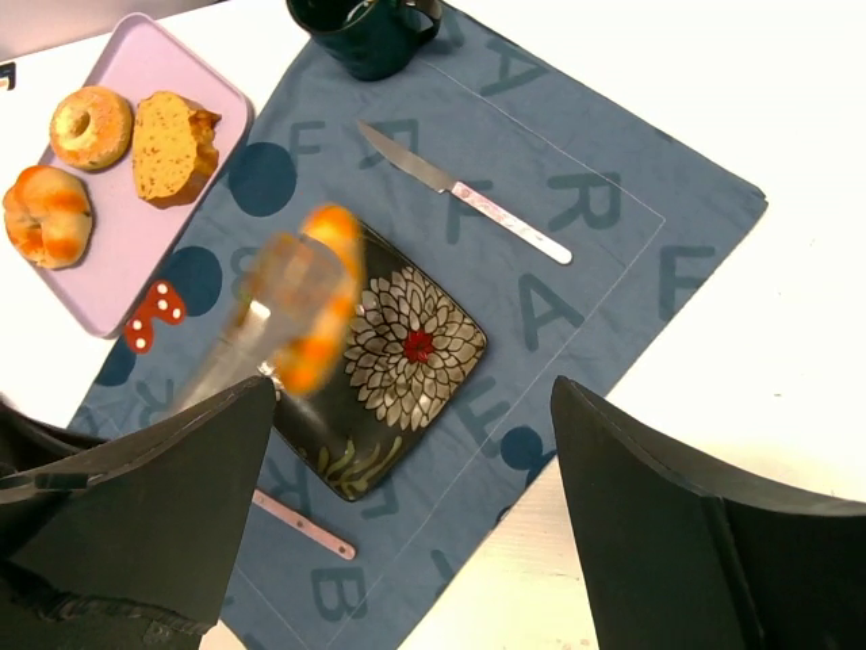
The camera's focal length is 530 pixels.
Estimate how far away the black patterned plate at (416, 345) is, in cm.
46.2
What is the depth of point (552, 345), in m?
0.417
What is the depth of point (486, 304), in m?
0.434
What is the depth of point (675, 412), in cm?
39.0
